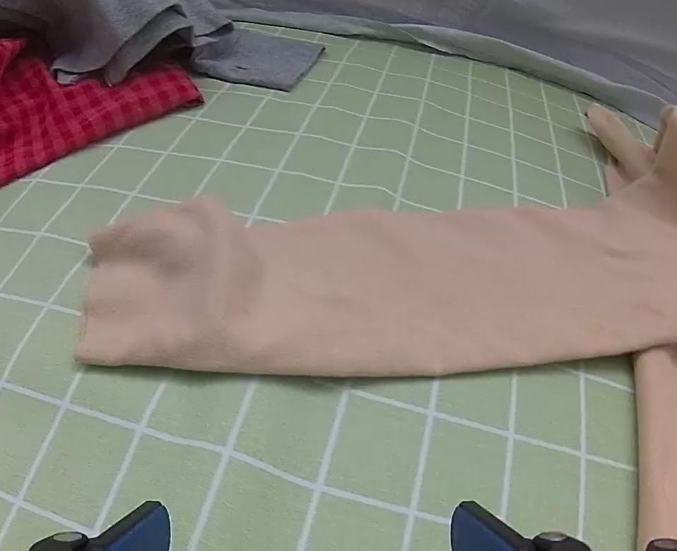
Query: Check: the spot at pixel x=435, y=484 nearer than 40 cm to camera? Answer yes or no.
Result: Yes.
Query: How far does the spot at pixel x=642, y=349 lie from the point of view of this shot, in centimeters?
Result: The spot at pixel x=642, y=349 sits 24.7 cm from the camera.
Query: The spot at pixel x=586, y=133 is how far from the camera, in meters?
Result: Relative to the camera, the spot at pixel x=586, y=133 sits at a depth of 0.430 m.
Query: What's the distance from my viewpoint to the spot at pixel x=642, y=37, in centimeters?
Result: The estimated depth of the spot at pixel x=642, y=37 from the camera is 44.8 cm.
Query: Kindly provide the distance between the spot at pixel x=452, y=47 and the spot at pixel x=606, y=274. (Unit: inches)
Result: Taking depth into account, the spot at pixel x=452, y=47 and the spot at pixel x=606, y=274 are 12.3 in apart.
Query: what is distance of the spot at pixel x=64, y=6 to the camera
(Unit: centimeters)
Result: The distance between the lens and the spot at pixel x=64, y=6 is 32.9 cm.
